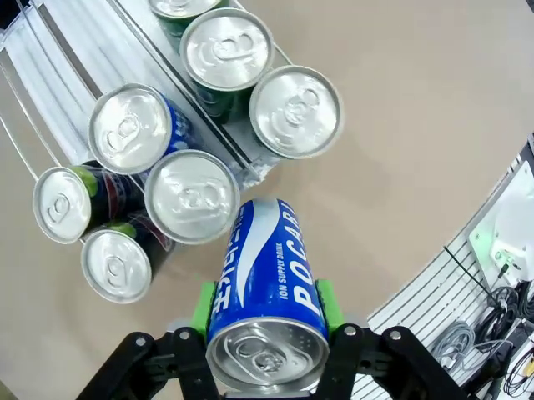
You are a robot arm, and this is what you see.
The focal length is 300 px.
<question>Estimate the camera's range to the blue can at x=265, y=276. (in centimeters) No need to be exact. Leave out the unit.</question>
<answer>12</answer>
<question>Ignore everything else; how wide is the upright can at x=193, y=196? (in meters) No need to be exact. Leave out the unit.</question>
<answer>0.05</answer>
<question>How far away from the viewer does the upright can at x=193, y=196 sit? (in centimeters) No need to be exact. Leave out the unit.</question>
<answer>16</answer>
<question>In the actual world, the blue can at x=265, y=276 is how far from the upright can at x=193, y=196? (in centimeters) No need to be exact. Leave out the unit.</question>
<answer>7</answer>
